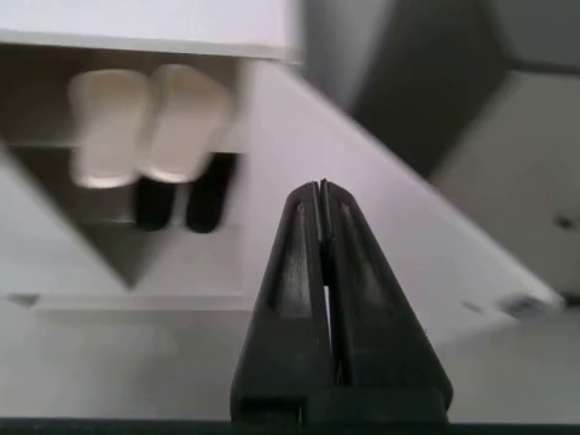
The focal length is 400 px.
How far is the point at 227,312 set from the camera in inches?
37.21

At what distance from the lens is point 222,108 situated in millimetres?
506

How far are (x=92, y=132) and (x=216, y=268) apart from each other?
1.685 ft

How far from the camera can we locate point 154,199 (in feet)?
2.258

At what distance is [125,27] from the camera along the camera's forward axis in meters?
0.338

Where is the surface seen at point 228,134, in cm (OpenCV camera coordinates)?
(-8.3, -11.2, 53.5)

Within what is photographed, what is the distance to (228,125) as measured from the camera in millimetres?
528

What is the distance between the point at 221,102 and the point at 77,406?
763 millimetres

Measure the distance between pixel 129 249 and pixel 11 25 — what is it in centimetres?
65.7

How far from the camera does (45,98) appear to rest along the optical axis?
1.752ft

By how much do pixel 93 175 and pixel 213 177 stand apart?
257 millimetres

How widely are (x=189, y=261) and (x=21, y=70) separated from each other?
0.516m

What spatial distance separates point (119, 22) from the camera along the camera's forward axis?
1.122 feet

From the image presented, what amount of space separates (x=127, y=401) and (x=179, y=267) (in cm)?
31.1

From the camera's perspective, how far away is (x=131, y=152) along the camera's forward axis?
1.624ft

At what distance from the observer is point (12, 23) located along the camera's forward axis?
0.327m

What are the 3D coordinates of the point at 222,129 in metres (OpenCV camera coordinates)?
(-0.090, -0.117, 0.529)

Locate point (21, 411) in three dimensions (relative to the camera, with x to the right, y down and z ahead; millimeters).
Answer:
(-571, 412, 839)
